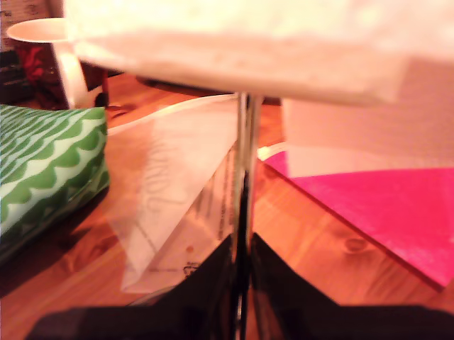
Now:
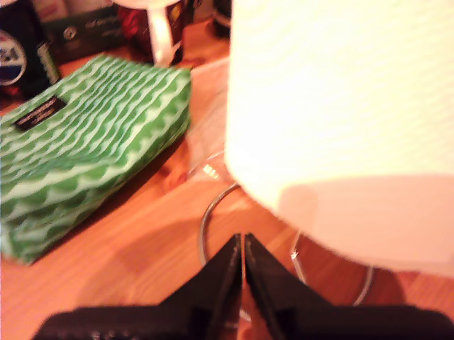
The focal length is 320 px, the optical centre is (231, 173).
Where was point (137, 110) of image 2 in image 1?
[19, 160]
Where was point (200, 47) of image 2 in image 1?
[129, 94]
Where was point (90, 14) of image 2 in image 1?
out of view
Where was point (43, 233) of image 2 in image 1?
out of view
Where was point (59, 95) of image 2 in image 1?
out of view
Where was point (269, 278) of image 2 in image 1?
on the gripper
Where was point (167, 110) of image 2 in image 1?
[63, 157]
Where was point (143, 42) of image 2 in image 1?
[52, 86]
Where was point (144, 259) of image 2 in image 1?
out of view
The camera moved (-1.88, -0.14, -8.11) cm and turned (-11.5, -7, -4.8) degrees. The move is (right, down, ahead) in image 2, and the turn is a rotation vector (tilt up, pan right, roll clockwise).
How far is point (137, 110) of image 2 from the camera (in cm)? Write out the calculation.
Same point in image 1: (19, 160)
Lens distortion: small
Without the rotation = (19, 160) rotated by (11.5, 7, 4.8) degrees = (70, 82)
Shift in x = 70 - 137 = -67 px
Pixels from centre = 70 - 231 = -161 px
Depth = (focal length * move right - pixels from centre * move ahead) / shift = (320 * (-1.88) - (-161) * (-8.11)) / (-67) = (-601.6 - 1305.71) / (-67) = -1907.31 / (-67) = 28.5 cm
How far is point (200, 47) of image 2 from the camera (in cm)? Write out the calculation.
Same point in image 1: (129, 94)
Lens distortion: small
Without the rotation = (129, 94) rotated by (11.5, 7, 4.8) degrees = (175, 18)
Shift in y = 18 - 47 = -29 px
Pixels from centre = 18 - 173 = -155 px
Depth = (focal length * move down - pixels from centre * move ahead) / shift = (320 * (-0.14) - (-155) * (-8.11)) / (-29) = (-44.8 - 1257.05) / (-29) = -1301.85 / (-29) = 44.9 cm
